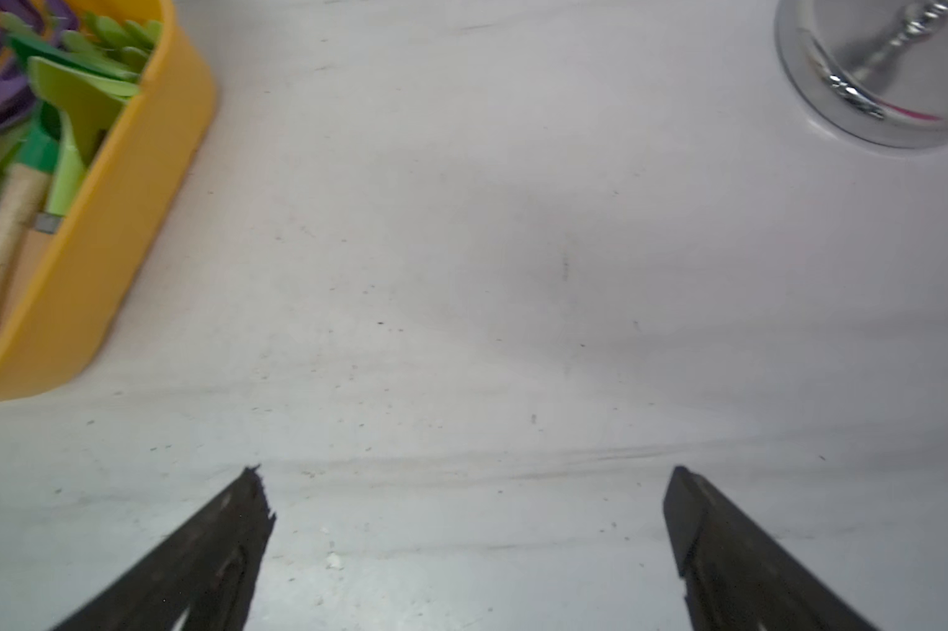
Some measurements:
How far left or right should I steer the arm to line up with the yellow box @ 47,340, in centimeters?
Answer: Estimate: 21.1 cm to the left.
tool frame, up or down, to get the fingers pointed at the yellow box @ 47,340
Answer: It's down.
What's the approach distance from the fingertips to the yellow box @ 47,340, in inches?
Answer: I'd say 4.1 in.
